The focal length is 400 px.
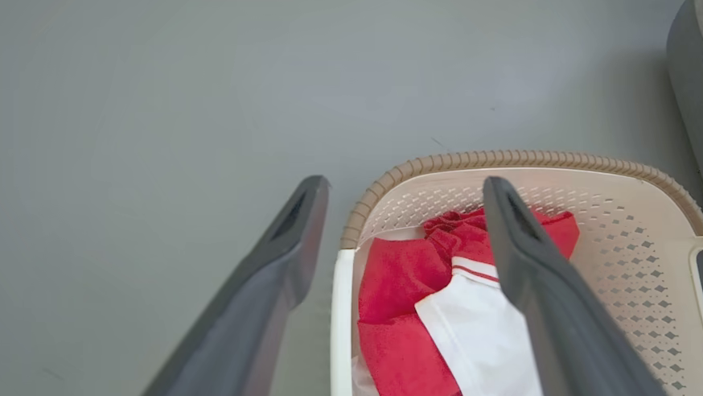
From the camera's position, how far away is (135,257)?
1.092 ft

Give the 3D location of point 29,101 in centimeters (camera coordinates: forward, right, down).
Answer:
(34.4, -27.4, -8.3)

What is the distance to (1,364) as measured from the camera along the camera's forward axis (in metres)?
0.301

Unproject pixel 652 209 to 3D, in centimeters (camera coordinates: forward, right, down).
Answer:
(28.9, 24.0, 1.0)

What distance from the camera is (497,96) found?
43.2 centimetres

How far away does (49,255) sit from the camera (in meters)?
0.322

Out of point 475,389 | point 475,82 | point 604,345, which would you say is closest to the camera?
point 604,345

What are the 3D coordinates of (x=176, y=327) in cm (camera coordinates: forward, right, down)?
(32.7, -13.6, 10.1)

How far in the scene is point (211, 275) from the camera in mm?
340

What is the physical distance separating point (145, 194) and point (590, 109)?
1.622 feet

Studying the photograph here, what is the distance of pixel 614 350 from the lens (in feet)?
0.195

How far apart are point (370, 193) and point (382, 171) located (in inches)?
6.19

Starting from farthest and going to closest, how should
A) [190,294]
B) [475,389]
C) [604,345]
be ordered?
[190,294], [475,389], [604,345]

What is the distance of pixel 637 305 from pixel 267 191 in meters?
0.337

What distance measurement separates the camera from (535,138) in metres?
0.429

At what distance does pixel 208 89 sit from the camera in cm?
37.4

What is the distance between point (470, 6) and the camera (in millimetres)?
455

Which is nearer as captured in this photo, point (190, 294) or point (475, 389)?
point (475, 389)

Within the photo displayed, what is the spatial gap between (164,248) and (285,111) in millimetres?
160

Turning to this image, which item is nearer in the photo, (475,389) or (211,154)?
(475,389)

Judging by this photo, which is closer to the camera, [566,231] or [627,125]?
[566,231]

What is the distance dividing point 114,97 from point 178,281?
17.2 centimetres

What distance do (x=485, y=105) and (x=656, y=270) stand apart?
9.07 inches
